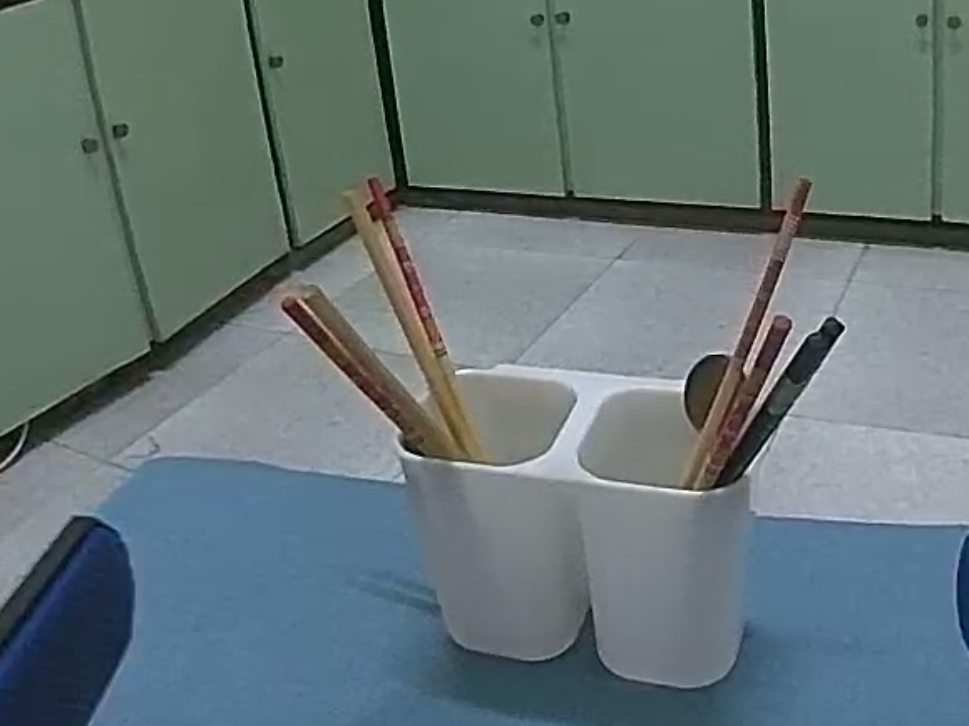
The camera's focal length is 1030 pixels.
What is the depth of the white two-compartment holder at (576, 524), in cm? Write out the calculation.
Physical span ≈ 14.0 cm
Edges: (414, 510), (746, 540)
Span in pixels = √((746 - 414)² + (540 - 510)²) = 333 px
Depth = focal length · physical span / span in pixels = 1030 · 14.0 / 333 = 43.3 cm
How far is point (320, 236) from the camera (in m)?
2.343
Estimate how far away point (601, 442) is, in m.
0.429
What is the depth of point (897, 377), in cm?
159.6
